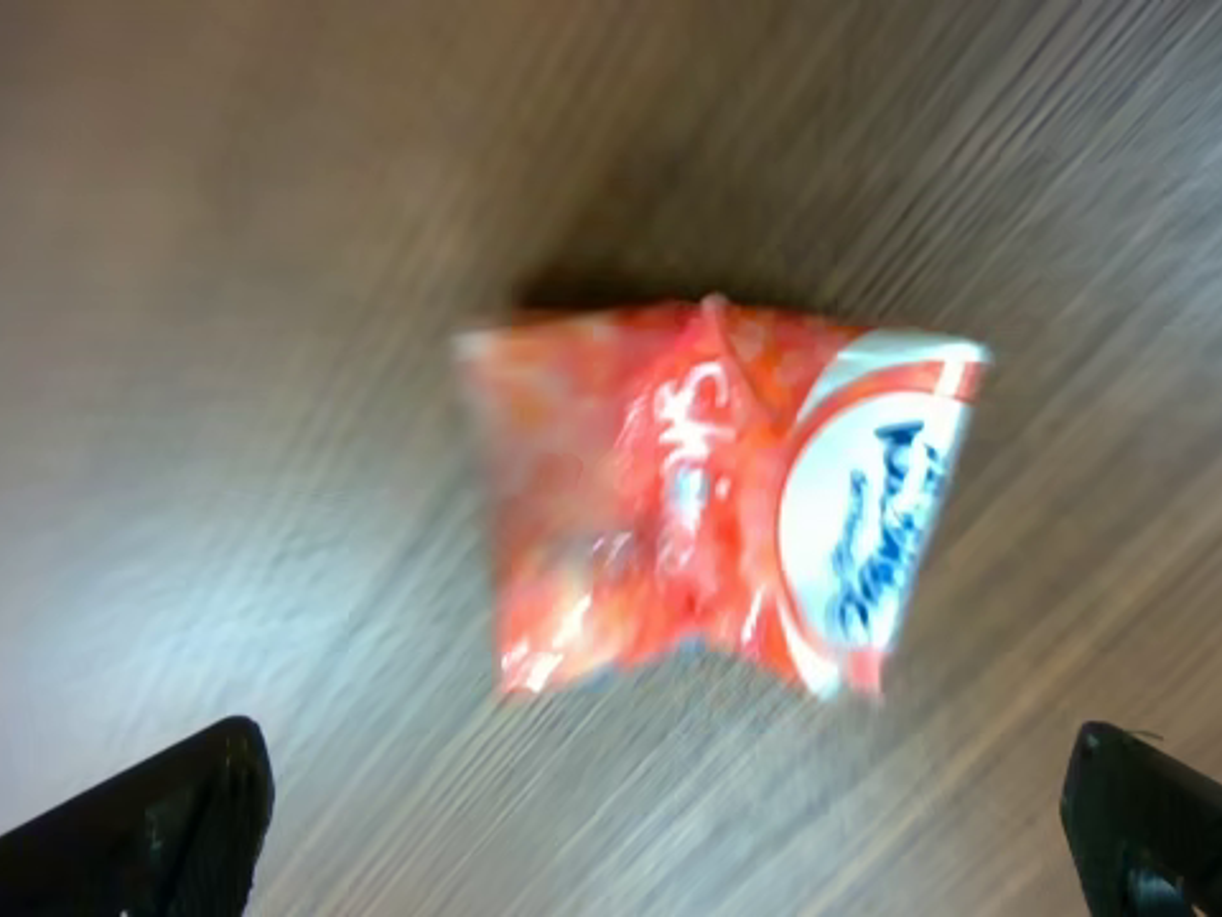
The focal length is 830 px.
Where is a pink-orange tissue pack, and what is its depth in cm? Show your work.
Location: (721, 436)
Opposite edges: (492, 492), (943, 499)
Size in the image = √((943 − 492)² + (499 − 492)²) = 451 px
True size ≈ 6.0 cm
Depth = focal length × true size ÷ size in the image = 830 × 6.0 ÷ 451 = 11.0 cm
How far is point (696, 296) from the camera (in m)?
0.135
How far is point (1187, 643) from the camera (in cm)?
16.2
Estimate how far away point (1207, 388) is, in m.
0.142
